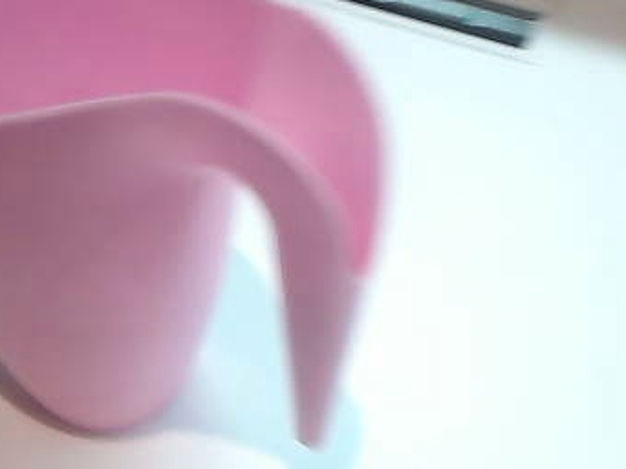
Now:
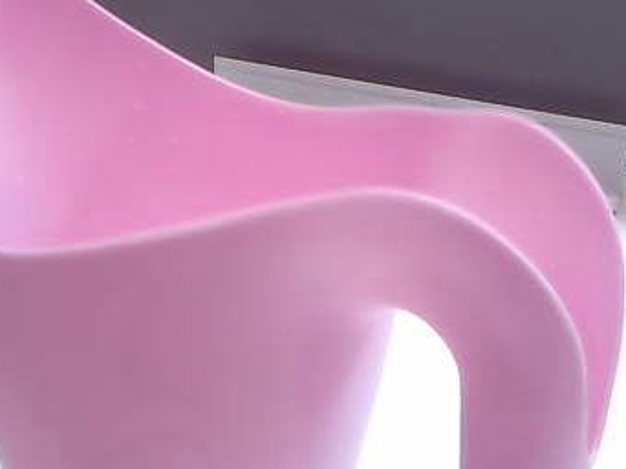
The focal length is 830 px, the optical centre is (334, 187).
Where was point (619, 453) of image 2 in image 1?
[485, 235]
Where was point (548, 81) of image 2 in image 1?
out of view
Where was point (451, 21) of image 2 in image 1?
out of view
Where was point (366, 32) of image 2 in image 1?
out of view
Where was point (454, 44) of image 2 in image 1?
out of view
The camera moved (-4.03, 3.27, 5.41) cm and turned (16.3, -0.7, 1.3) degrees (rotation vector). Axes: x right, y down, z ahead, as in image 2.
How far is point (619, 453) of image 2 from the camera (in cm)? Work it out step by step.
Match in image 1: (485, 235)
Lens distortion: small
Without the rotation = (485, 235) rotated by (-16.3, 0.7, -1.3) degrees = (509, 479)
Disparity in x = 509 - 619 = -110 px
Pixels from centre = 509 - 334 = 175 px
Depth = (focal length × move right - pixels from centre × move ahead) / disparity = (830 × (-4.03) - 175 × 5.41) / (-110) = (-3344.9 - 946.75) / (-110) = -4291.65 / (-110) = 39.0 cm
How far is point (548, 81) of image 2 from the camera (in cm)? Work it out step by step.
Match in image 1: out of view, so can't triangulate
Depth by eye ≈ 67.4 cm
